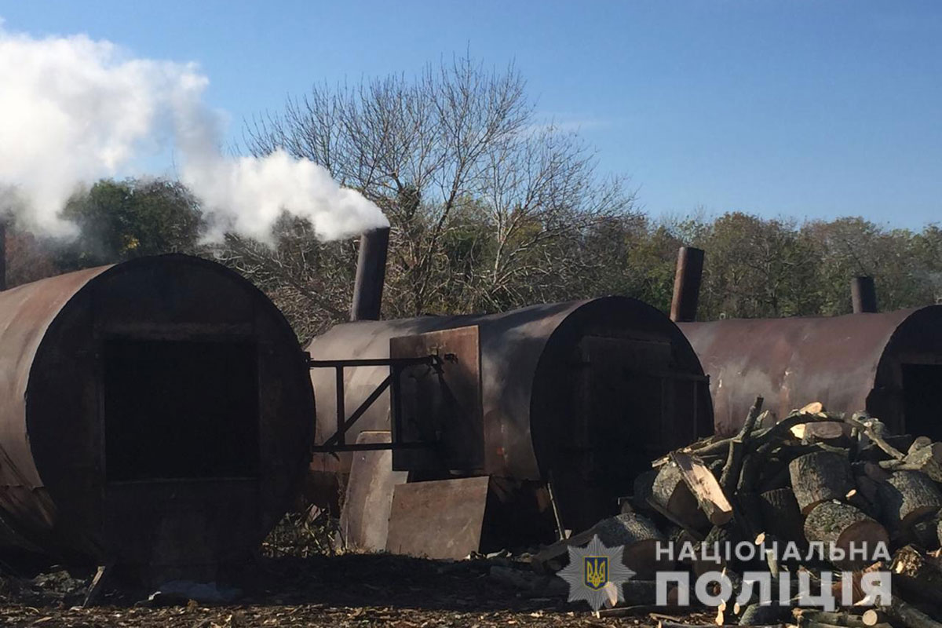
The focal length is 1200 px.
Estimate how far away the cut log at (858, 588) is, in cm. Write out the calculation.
Endpoints: (831, 593), (881, 579)
Actual span ≈ 34.1 cm
Span in the image = √((881 − 831)² + (593 − 579)²) = 52 px
Distance from the camera = focal length × actual span / span in the image = 1200 × 34.1 / 52 = 786.9 cm
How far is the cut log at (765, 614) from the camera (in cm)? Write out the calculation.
Endpoints: (739, 618), (791, 616)
Actual span ≈ 34.1 cm
Span in the image = √((791 − 739)² + (618 − 616)²) = 52 px
Distance from the camera = focal length × actual span / span in the image = 1200 × 34.1 / 52 = 786.9 cm
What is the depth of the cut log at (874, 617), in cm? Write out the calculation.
Endpoints: (861, 619), (888, 619)
Actual span ≈ 17.5 cm
Span in the image = 888 − 861 = 27 px
Distance from the camera = focal length × actual span / span in the image = 1200 × 17.5 / 27 = 777.8 cm
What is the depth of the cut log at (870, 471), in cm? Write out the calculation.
Endpoints: (853, 465), (890, 476)
Actual span ≈ 29.2 cm
Span in the image = √((890 − 853)² + (476 − 465)²) = 39 px
Distance from the camera = focal length × actual span / span in the image = 1200 × 29.2 / 39 = 898.5 cm
